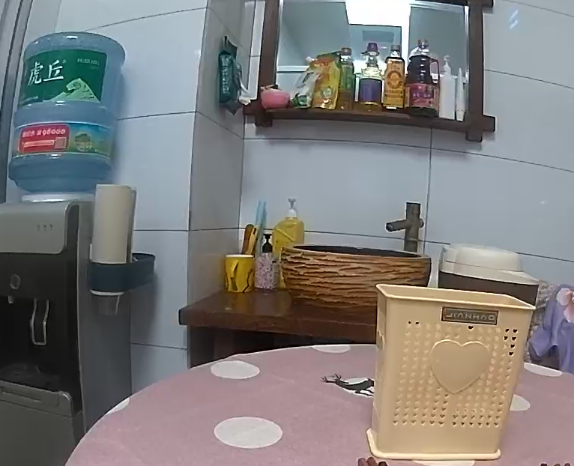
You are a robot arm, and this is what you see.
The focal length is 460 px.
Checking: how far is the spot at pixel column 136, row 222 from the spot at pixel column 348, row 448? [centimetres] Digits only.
89.6
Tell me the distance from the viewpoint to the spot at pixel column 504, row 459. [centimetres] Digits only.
37.2
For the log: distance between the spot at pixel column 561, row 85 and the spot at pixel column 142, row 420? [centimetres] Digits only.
154.8
